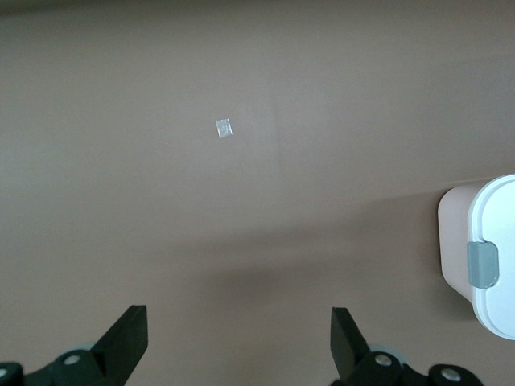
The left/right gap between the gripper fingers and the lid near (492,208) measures 0.325 m right.
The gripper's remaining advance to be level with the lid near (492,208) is 0.258 m.
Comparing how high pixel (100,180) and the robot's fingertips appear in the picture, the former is higher.
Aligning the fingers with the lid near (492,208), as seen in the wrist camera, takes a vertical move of 0.023 m up.
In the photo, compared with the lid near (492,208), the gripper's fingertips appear lower.
